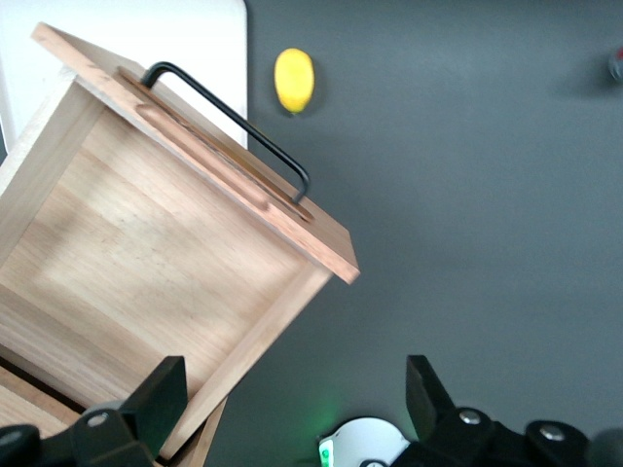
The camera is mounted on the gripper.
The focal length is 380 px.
Aligning the TCP with the black handle at pixel (161, 67) requires a shift to the left.
Measured in the wrist cam image, the black handle at pixel (161, 67)'s vertical distance from the end effector's aim line is 17.1 cm up.
The fingertips would draw even with the black handle at pixel (161, 67) after a forward move of 17.9 cm.
